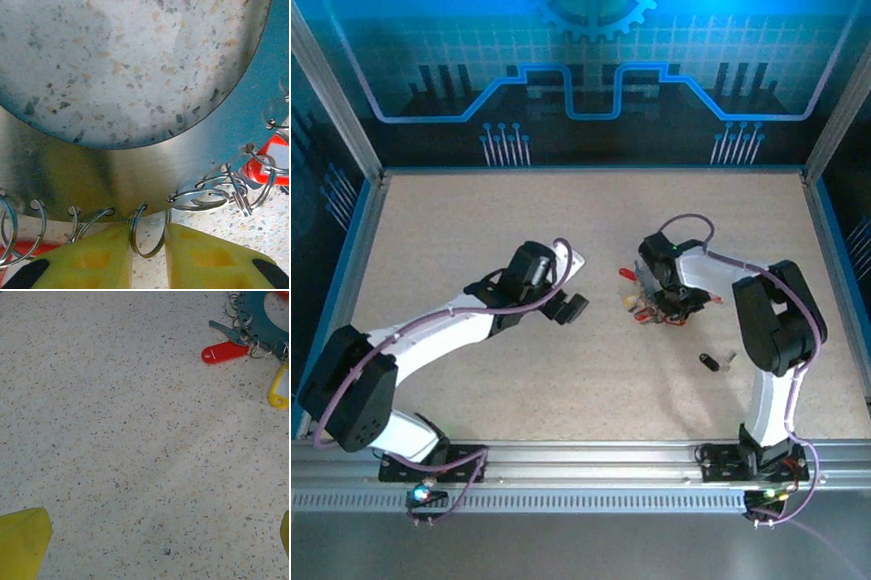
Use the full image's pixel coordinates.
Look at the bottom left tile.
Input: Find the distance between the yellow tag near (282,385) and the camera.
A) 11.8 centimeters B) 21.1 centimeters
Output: B
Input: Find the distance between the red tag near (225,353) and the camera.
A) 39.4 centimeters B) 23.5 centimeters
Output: B
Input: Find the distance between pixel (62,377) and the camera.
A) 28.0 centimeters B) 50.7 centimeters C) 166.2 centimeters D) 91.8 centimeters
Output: A
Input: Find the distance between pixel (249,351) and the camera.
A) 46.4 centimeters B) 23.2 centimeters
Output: B
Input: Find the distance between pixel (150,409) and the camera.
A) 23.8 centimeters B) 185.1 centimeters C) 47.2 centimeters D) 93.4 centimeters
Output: A
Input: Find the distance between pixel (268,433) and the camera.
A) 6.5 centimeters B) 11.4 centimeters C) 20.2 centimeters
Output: C
